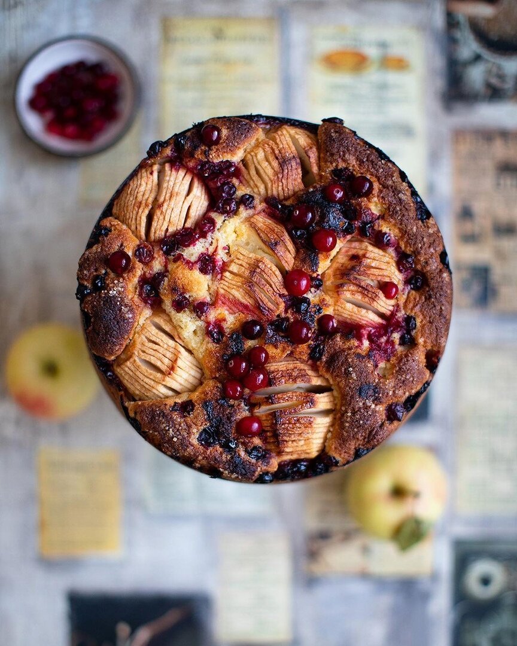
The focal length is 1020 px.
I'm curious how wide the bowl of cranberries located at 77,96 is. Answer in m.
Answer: 0.093 m
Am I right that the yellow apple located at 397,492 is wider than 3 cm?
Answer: yep
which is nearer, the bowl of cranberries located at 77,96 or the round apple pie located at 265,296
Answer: the round apple pie
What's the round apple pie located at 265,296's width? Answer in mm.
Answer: 226 mm
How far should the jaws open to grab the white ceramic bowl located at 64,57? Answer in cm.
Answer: 9.4 cm
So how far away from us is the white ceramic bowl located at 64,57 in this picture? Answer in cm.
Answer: 76.9 cm
